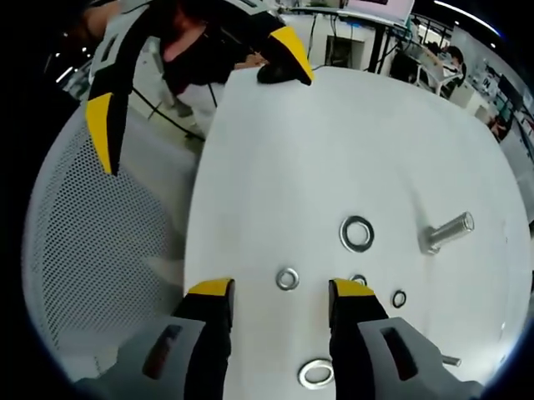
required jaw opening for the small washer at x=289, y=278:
1.9 cm
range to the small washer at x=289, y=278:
13.2 cm
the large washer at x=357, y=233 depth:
14.4 cm
